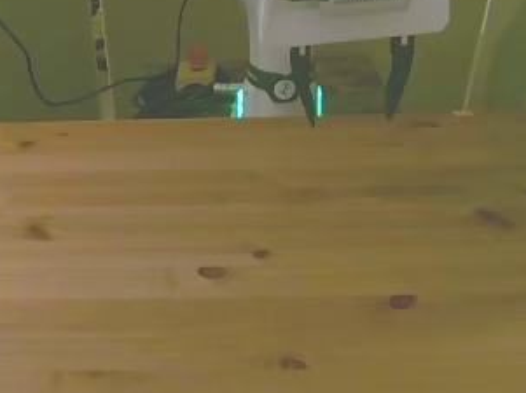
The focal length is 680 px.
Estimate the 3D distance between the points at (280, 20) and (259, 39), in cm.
2.9
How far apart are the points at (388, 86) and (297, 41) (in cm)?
12.0
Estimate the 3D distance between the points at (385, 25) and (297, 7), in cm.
9.3
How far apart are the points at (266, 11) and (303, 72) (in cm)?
8.4
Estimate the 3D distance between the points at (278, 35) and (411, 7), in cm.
13.7
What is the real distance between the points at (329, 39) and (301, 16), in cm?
3.9
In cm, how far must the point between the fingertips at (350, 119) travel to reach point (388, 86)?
5.6
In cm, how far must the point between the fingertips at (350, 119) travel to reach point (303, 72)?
8.6
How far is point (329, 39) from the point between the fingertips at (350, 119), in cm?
10.7
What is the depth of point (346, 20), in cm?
70.0
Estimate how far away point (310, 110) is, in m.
0.756
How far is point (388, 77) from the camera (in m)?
0.743
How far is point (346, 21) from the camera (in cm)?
70.1
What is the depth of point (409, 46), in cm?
71.9
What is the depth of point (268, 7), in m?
0.690
